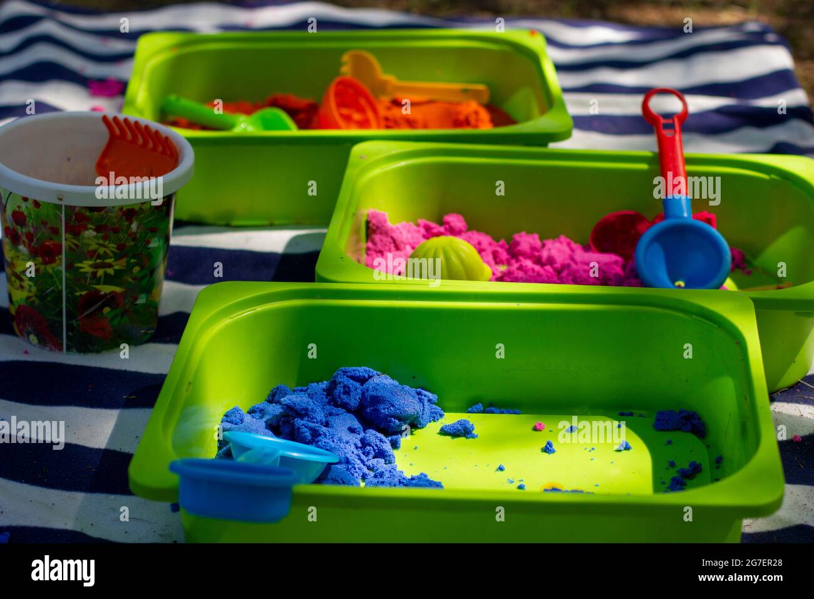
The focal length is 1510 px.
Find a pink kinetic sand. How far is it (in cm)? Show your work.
Location: (502, 254)
Edges: (368, 232), (634, 273)
Span in pixels = √((634 − 368)² + (273 − 232)²) = 269 px
Real span ≈ 21.8 cm
Distance = focal length × real span ÷ span in pixels = 1510 × 21.8 ÷ 269 = 122.4 cm
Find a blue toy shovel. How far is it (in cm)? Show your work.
Location: (678, 229)
Edges: (660, 87), (688, 287)
Span in pixels = √((688 − 660)² + (287 − 87)²) = 202 px
Real span ≈ 15.9 cm
Distance = focal length × real span ÷ span in pixels = 1510 × 15.9 ÷ 202 = 118.9 cm
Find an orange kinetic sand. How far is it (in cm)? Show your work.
Location: (387, 108)
Edges: (170, 121), (513, 121)
Span in pixels = 513 − 170 = 343 px
Real span ≈ 32.5 cm
Distance = focal length × real span ÷ span in pixels = 1510 × 32.5 ÷ 343 = 143.1 cm
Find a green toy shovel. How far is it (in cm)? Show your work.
Location: (228, 119)
Edges: (161, 108), (296, 127)
Span in pixels = √((296 − 161)² + (127 − 108)²) = 136 px
Real span ≈ 12.4 cm
Distance = focal length × real span ÷ span in pixels = 1510 × 12.4 ÷ 136 = 137.7 cm
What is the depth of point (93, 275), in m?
1.115
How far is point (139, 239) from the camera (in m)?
1.116
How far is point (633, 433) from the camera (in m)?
1.066
